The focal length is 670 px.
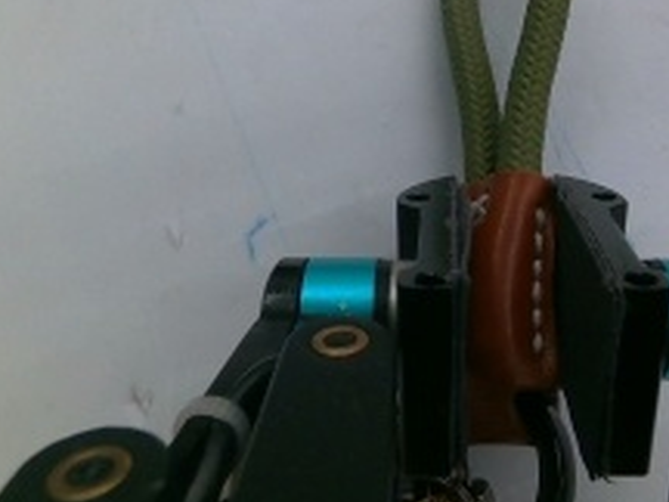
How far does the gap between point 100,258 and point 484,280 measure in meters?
0.072

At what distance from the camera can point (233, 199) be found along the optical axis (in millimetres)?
125

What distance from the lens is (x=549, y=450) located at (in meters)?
0.086

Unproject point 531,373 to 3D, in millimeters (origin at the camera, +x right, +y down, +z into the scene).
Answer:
(26, 16, 86)

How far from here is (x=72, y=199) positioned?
0.129m

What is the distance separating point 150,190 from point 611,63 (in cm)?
9.0

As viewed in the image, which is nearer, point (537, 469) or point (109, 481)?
point (109, 481)

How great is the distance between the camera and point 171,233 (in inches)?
4.93

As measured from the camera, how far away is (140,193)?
12.8 cm

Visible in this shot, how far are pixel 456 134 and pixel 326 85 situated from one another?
0.092 feet

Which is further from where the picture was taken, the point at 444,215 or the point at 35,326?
the point at 35,326

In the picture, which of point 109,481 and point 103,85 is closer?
point 109,481

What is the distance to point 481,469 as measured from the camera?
3.63 inches

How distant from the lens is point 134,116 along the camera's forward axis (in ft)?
0.432

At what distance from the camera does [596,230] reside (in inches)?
3.11

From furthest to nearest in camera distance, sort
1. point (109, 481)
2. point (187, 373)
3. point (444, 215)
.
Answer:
point (187, 373) → point (444, 215) → point (109, 481)

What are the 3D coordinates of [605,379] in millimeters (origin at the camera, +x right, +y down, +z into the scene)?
(31, 15, 73)

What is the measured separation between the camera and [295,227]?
12.2 centimetres

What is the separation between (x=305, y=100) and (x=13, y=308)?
0.062m

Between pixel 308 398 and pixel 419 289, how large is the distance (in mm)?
19

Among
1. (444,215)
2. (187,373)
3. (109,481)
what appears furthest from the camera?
(187,373)

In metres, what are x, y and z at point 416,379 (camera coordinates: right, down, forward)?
(0.010, 0.015, 0.078)

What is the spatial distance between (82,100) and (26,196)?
0.067ft
